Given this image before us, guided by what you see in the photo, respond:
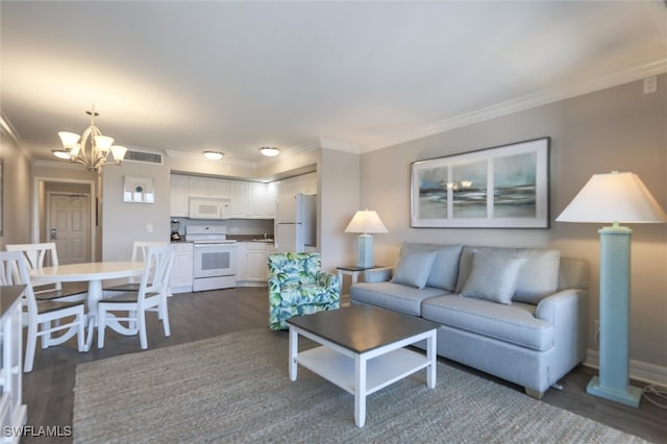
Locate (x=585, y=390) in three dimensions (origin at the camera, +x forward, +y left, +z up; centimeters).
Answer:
(225, -174, -116)

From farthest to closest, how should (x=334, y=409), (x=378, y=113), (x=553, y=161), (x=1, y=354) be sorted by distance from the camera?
(x=378, y=113)
(x=553, y=161)
(x=334, y=409)
(x=1, y=354)

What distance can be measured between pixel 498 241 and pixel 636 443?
1.91 m

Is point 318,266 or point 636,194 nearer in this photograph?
point 636,194

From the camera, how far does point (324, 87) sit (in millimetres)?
2869

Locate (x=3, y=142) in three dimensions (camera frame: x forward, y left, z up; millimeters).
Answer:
(3918, 3970, 959)

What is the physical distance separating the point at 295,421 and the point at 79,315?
2.32 meters

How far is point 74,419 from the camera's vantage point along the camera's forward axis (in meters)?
1.87

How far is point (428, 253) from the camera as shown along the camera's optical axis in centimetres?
344

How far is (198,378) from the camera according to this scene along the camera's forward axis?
2.39m

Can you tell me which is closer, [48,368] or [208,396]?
[208,396]

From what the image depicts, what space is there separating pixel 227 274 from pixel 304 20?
4880mm

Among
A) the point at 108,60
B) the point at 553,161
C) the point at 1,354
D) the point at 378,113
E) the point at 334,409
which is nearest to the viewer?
the point at 1,354

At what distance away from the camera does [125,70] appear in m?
2.54

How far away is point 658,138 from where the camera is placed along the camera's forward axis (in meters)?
2.39

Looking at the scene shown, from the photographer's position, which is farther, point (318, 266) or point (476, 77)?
point (318, 266)

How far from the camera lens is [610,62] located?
2.42m

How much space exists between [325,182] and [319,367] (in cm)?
288

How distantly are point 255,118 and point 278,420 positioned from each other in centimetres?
301

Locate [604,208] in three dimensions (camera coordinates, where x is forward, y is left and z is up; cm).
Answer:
(210, -175, 8)

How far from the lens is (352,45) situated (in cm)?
220

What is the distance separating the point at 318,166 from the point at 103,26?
2916mm

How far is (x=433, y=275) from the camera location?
3.44m
